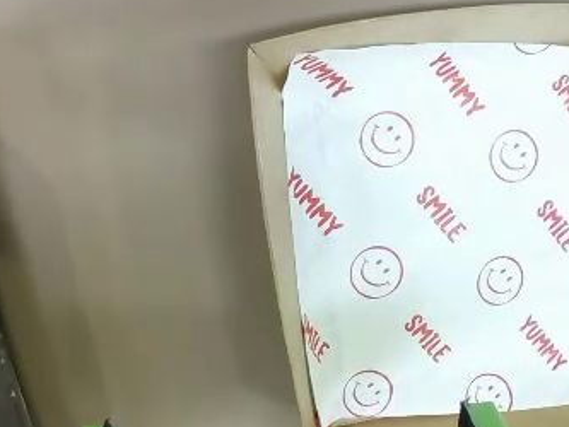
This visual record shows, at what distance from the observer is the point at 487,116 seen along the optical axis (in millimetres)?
200

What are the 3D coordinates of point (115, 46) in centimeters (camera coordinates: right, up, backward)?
(-5.4, 5.3, -18.7)

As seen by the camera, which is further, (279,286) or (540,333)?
(540,333)

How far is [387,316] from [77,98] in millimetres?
127

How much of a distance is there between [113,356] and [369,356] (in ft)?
0.29

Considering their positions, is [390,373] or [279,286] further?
[390,373]

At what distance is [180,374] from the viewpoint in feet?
0.68

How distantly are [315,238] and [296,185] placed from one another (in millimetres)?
19

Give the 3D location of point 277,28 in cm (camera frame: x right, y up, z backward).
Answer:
(-0.2, 5.9, -19.1)

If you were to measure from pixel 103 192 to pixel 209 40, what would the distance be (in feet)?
0.19

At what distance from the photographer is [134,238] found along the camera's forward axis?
198 millimetres

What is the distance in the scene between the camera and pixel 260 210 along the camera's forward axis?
0.20 m

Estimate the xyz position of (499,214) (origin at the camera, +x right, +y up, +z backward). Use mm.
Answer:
(75, 0, -207)

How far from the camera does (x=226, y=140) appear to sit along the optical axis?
195 millimetres

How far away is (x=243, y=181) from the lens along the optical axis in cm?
19.8

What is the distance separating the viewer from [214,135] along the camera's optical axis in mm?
195

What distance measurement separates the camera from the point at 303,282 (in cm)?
20.5

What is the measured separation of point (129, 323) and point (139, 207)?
40mm

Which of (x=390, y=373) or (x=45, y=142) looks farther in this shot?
(x=390, y=373)

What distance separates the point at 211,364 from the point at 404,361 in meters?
0.07

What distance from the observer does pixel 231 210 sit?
0.20m
